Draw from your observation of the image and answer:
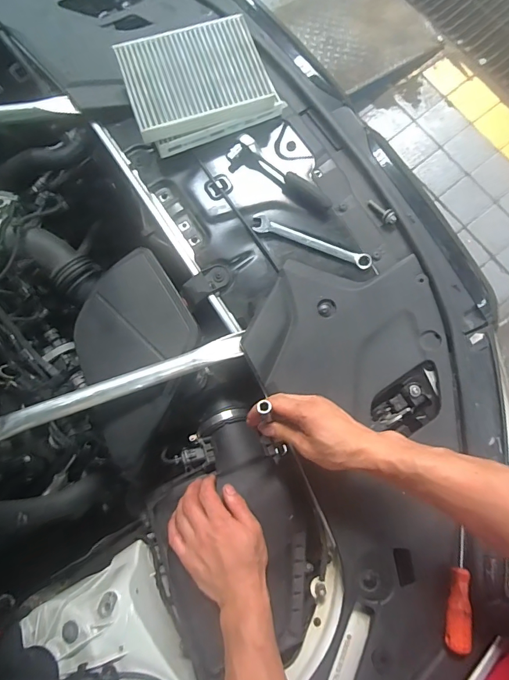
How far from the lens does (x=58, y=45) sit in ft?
2.465

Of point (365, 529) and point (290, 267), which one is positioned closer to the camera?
point (365, 529)

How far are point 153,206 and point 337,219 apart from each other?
31.2 cm

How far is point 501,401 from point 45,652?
0.737 m

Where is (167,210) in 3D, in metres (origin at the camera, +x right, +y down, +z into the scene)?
(-0.149, -0.222, 0.705)

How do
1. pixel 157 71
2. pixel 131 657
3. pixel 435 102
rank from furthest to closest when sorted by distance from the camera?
pixel 435 102, pixel 157 71, pixel 131 657

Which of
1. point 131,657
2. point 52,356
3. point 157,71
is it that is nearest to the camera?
point 131,657

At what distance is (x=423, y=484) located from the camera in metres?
0.443

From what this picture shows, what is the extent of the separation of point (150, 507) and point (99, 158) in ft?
2.381

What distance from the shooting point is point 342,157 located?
71.0cm

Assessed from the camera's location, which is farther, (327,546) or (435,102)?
(435,102)

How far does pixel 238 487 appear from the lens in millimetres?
568

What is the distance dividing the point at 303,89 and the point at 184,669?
93.7 centimetres

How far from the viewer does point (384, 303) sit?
2.120ft

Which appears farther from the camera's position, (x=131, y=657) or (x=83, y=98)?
(x=83, y=98)

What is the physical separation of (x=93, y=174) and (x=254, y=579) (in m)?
0.901

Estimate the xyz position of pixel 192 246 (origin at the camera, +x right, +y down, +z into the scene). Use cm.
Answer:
(-10.5, -15.8, 69.1)

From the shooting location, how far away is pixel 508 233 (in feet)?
5.097

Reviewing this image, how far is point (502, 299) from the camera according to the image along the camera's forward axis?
1.513m

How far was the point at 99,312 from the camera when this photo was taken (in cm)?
66.4

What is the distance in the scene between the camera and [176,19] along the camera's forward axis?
782 mm

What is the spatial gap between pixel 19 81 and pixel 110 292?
560 mm

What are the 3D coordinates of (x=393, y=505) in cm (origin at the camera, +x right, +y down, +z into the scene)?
(19.8, 23.6, 58.4)
